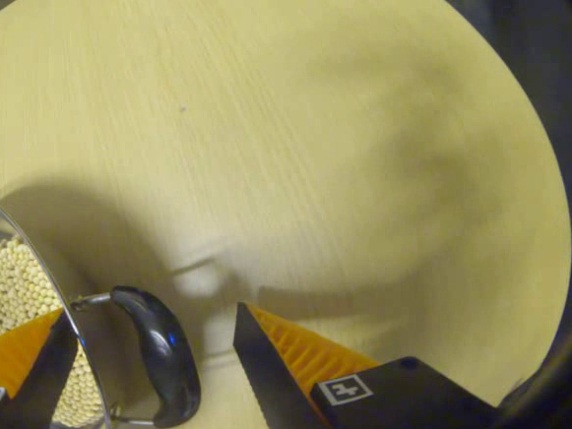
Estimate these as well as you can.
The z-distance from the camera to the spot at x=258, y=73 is 7.5 inches.
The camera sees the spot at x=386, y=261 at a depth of 6.8 inches.
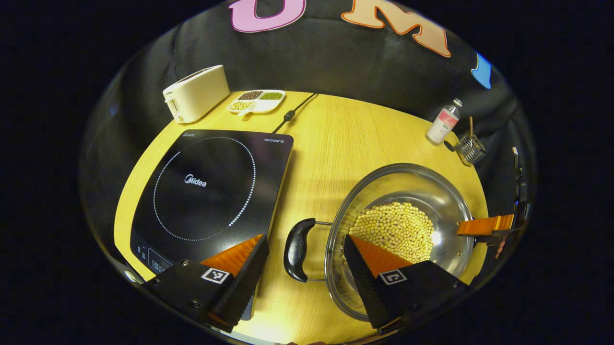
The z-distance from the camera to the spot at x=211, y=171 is 7.5 inches.
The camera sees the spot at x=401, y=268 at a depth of 2.7 inches.
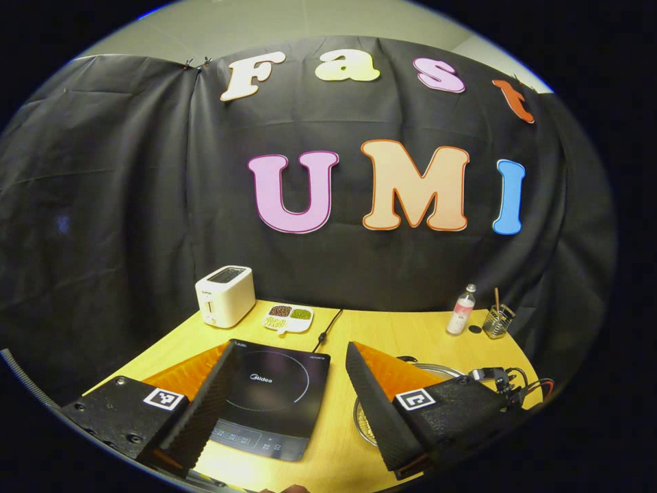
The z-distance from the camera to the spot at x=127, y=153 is 16.7 inches.
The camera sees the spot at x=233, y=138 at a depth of 24.7 inches.
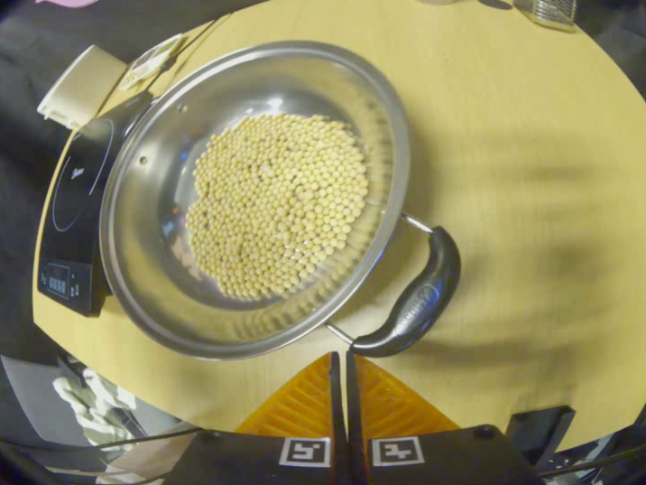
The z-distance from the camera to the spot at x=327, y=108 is 8.9 inches.
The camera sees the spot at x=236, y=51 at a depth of 8.1 inches.
